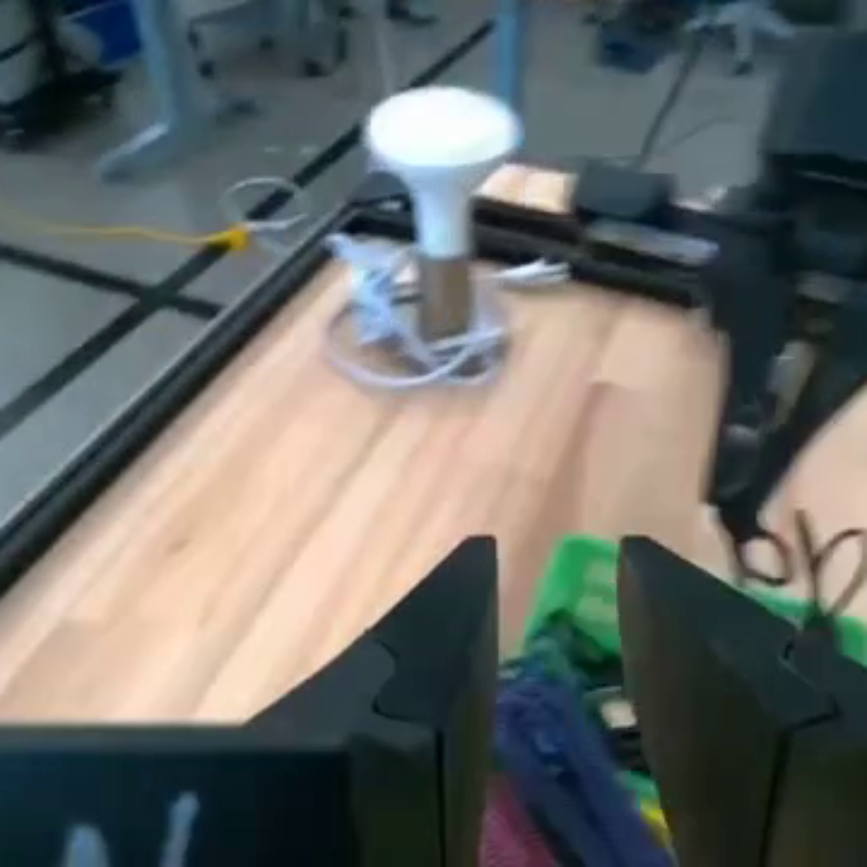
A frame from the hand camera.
**Question:** how much up/down does the arm need to go, in the gripper's own frame, to face the white lamp at (x=446, y=133) straight on
Roughly is fine.
**Answer:** Up by 3 inches.

**Question:** What's the remaining forward stroke to the white lamp at (x=446, y=133)? Roughly is fine.
**Answer:** 16 inches.

**Question:** Is the white lamp at (x=446, y=133) sitting left or right of the fingertips?
**Answer:** Left.

